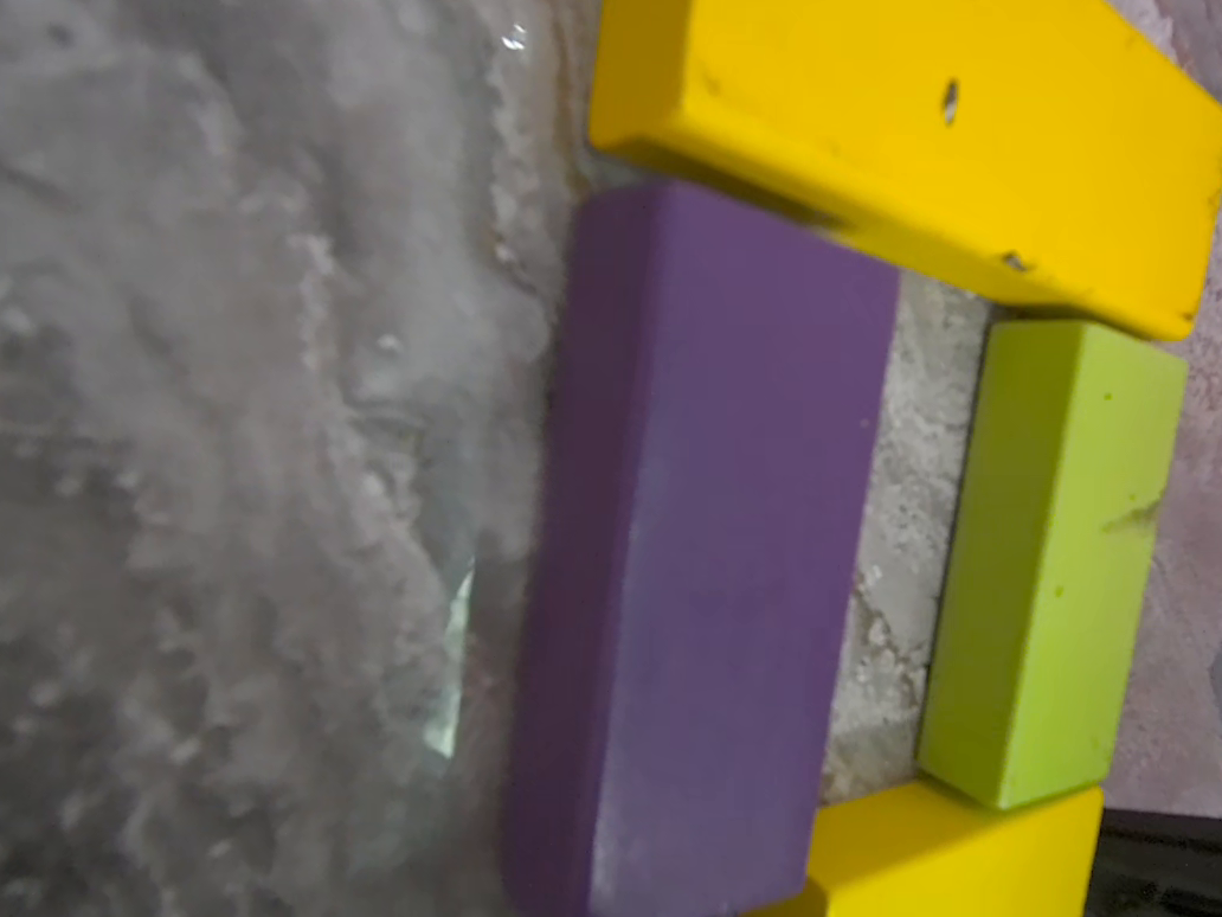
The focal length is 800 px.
### Can u tell how long the lime green block at (x=1078, y=391) is
Tell me briefly.
About 5.9 centimetres, I think.

### Checking: how far is the lime green block at (x=1078, y=391) from my camera right now? Tell me briefly.
Maybe 9.9 centimetres.

